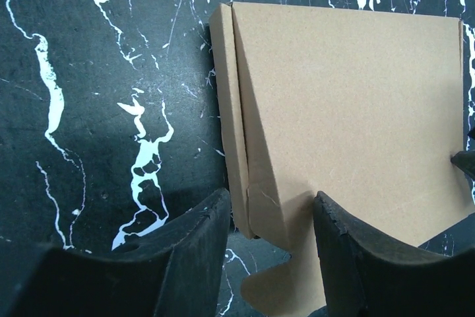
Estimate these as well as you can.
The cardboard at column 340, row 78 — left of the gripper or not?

No.

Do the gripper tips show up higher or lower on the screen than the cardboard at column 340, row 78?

Lower.

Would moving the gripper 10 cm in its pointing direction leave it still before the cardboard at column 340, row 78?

No.

